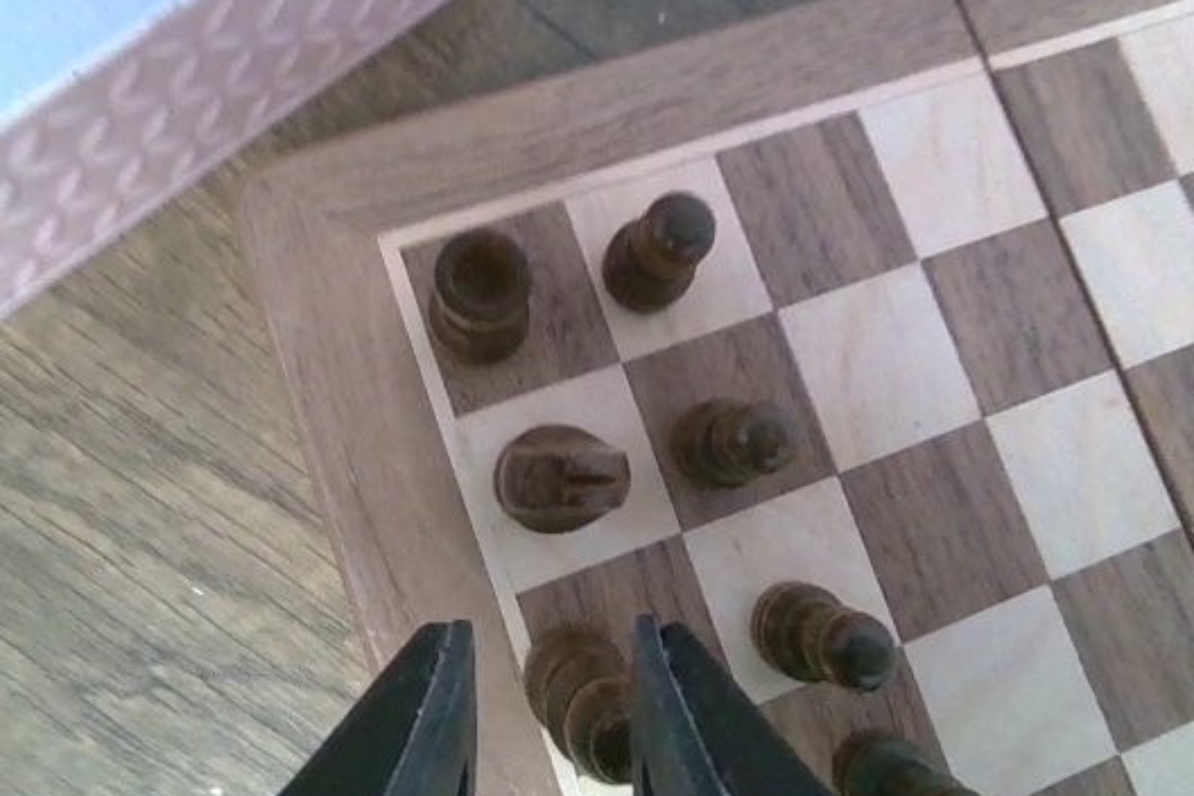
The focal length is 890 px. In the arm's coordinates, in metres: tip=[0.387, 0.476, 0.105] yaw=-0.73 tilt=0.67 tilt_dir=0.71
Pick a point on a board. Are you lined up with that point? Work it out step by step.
Board: pixel (901, 288)
Spot straight below the gripper: (519, 638)
Error right in the image ≈ 0.069 m
Error up in the image ≈ 0.061 m
Image right, in the arm's axes = (cos(yaw), sin(yaw)) = (cos(-0.73), sin(-0.73)) = (0.745, -0.667)
Image up, in the arm's axes = (-sin(yaw), cos(yaw)) = (0.667, 0.745)
Move = error right × image right + error up × image up = 0.069 × (0.745, -0.667) + 0.061 × (0.667, 0.745) = (0.092, -0.001) m
Target = tip + move = (0.387, 0.476) + (0.092, -0.001) = (0.479, 0.475) m
Distance to move = √(0.092² + (-0.001)²) = 0.092 m
Lined up (within 0.02 m)? 0.092 ≥ 0.02, so no
